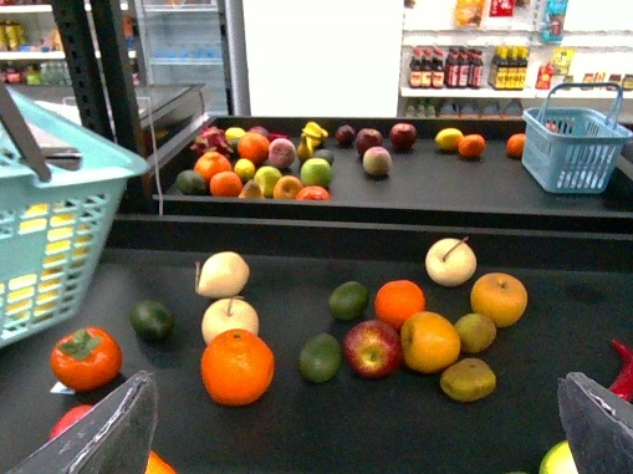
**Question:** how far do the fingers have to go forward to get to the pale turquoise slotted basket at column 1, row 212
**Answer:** 29.6 cm

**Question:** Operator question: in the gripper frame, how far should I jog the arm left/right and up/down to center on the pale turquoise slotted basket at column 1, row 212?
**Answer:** left: 26.2 cm, down: 8.2 cm

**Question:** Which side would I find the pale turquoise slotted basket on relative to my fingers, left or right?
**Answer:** left

